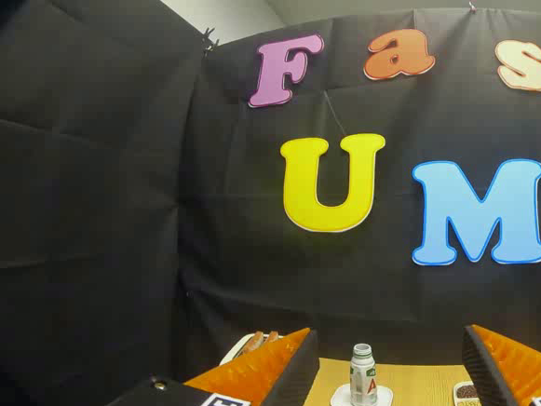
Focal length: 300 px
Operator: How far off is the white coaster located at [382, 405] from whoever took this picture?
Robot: Around 512 millimetres.
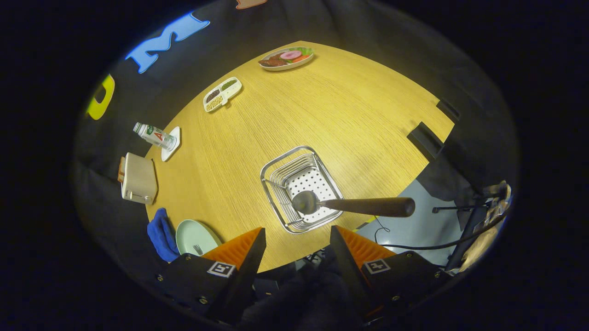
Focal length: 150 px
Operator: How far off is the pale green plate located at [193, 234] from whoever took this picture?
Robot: Around 289 millimetres.
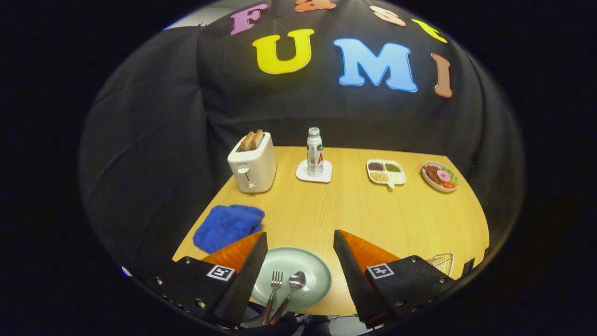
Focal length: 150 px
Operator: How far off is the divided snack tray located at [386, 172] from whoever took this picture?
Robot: Around 573 millimetres.
